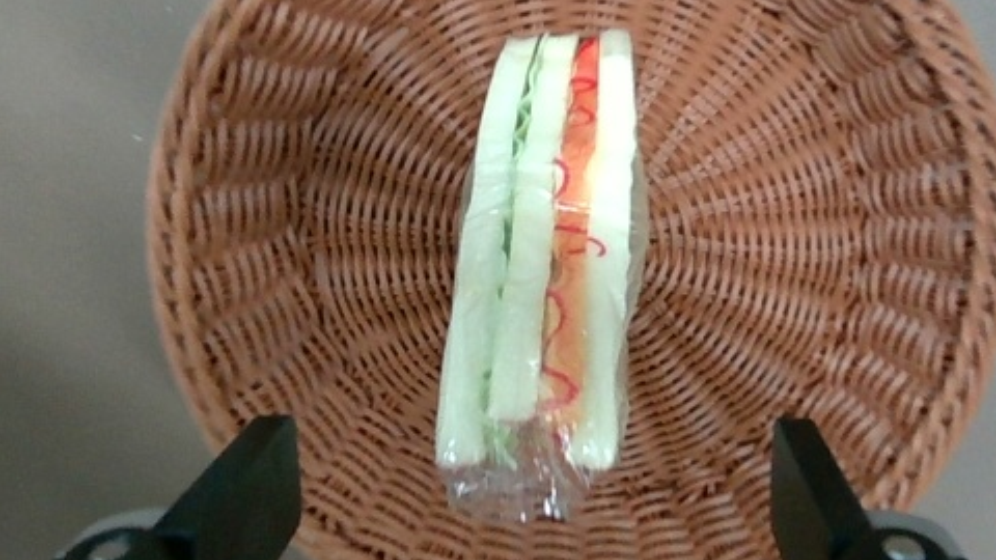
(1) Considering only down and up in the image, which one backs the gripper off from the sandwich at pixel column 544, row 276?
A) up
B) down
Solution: B)
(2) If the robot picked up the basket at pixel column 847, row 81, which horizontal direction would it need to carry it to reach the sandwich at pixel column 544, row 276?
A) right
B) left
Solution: B)
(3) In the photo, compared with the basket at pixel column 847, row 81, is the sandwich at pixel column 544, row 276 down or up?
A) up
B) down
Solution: B)
